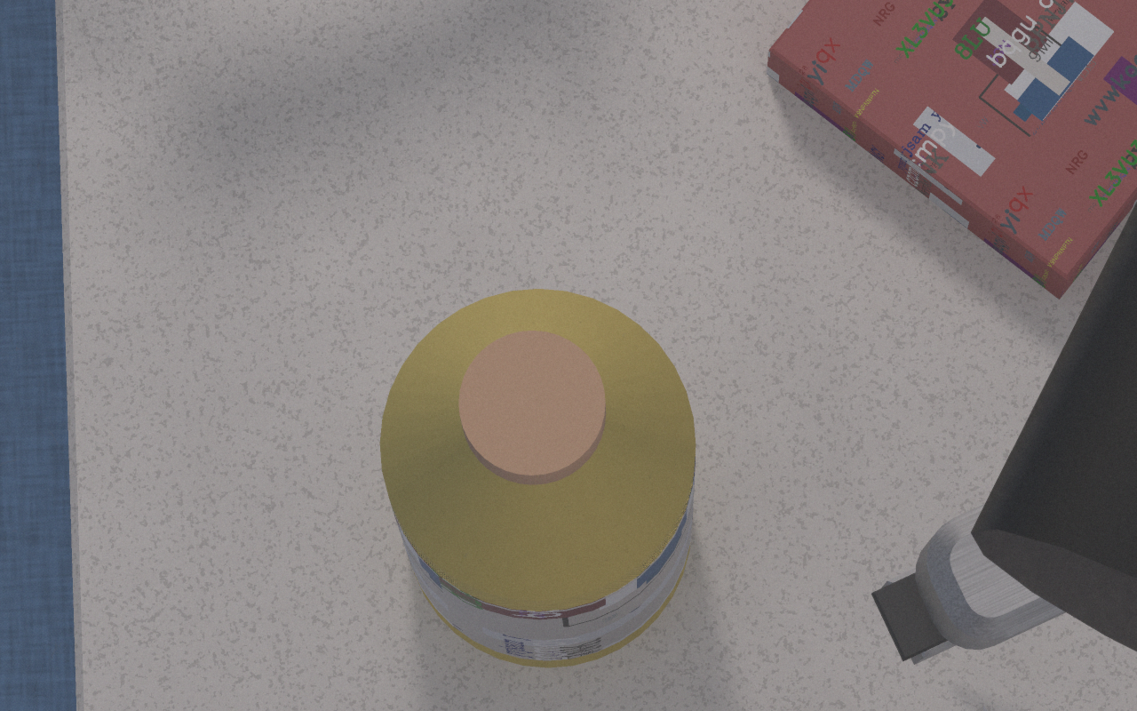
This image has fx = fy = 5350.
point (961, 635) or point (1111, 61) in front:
point (961, 635)
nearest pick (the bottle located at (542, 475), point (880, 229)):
the bottle located at (542, 475)
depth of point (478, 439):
1.092 m
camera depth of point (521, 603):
1.145 m
